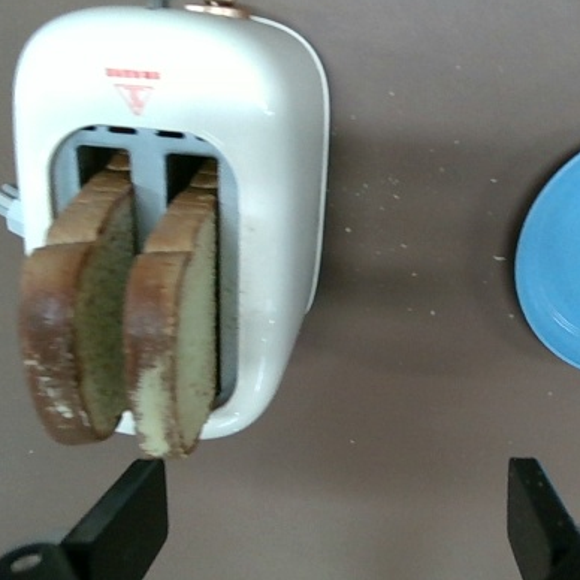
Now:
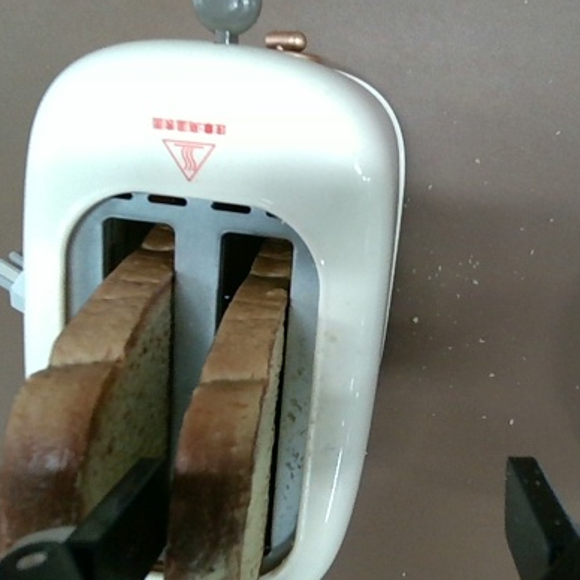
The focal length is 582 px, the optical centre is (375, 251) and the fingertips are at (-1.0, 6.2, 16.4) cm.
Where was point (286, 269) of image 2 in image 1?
[216, 181]
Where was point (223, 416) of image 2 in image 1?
[157, 270]
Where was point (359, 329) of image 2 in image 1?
[274, 223]
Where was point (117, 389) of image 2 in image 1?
[93, 261]
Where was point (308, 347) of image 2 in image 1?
[234, 237]
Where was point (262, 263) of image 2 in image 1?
[200, 178]
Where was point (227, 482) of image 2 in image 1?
[158, 309]
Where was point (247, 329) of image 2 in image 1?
[179, 220]
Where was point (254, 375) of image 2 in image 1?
[182, 248]
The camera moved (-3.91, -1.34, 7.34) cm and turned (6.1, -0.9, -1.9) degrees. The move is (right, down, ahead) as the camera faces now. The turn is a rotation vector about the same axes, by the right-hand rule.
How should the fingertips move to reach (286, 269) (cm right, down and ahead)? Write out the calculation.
Same point in image 1: (216, 181)
Lens distortion: small
Without the rotation = (216, 181) rotated by (-6.1, 0.9, 1.9) degrees = (228, 238)
Shift in x = 228 − 286 = -58 px
Pixels from centre = 228 − 375 = -147 px
Depth = (focal length × move right − pixels from centre × move ahead) ÷ shift = (582 × (-3.91) − (-147) × 7.34) ÷ (-58) = (-2275.62 − (-1078.98)) ÷ (-58) = -1196.64 ÷ (-58) = 20.6 cm
Right of the camera = (x − centre x) × depth ÷ focal length = (286 − 375) × 20.6 ÷ 582 = -3.2 cm
Down from the camera = (y − centre y) × depth ÷ focal length = (269 − 251) × 20.6 ÷ 582 = 0.6 cm
From the fingertips = (right, down, depth) − fingertips = (-3.2, 0.6, 20.6) − (-1.0, 6.2, 16.4) = (-2.2, -5.6, 4.2) cm
Would the fingertips close on that exact spot? no
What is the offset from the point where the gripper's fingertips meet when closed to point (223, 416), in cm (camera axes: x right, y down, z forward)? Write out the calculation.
Same point in image 1: (157, 270)
Lens distortion: small
Without the rotation = (157, 270) rotated by (-6.1, 0.9, 1.9) degrees = (164, 325)
Shift in y = 325 − 416 = -91 px
Pixels from centre = 325 − 251 = 74 px
Depth = (focal length × move down − pixels from centre × move ahead) ÷ shift = (582 × (-1.34) − 74 × 7.34) ÷ (-91) = (-779.88 − 543.16) ÷ (-91) = -1323.04 ÷ (-91) = 14.5 cm
Right of the camera = (x − centre x) × depth ÷ focal length = (223 − 375) × 14.5 ÷ 582 = -3.8 cm
Down from the camera = (y − centre y) × depth ÷ focal length = (416 − 251) × 14.5 ÷ 582 = 4.1 cm
From the fingertips = (right, down, depth) − fingertips = (-3.8, 4.1, 14.5) − (-1.0, 6.2, 16.4) = (-2.8, -2.1, -1.9) cm
Would the fingertips close on that exact spot? no
